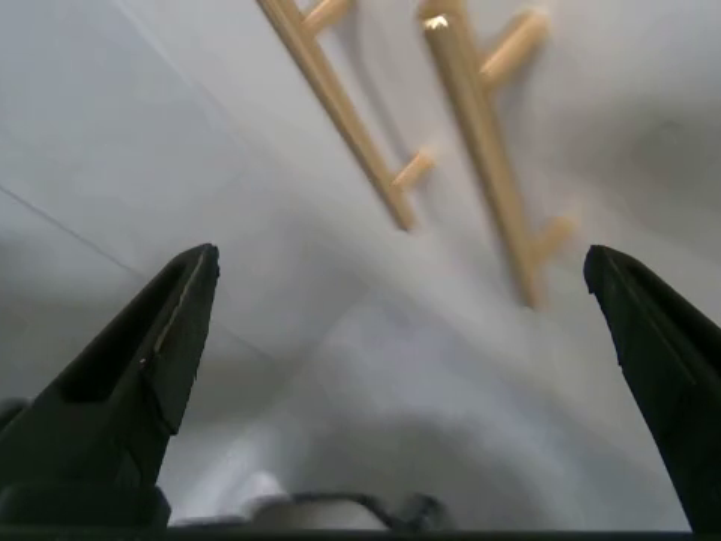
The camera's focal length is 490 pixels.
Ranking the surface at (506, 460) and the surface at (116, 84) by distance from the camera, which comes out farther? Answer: The surface at (506, 460)
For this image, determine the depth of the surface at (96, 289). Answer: 59.1 cm
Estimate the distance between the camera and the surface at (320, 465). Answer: 79.1 cm
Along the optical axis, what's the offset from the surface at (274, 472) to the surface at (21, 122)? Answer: -39.1 cm
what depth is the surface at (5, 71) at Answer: 40.6 cm
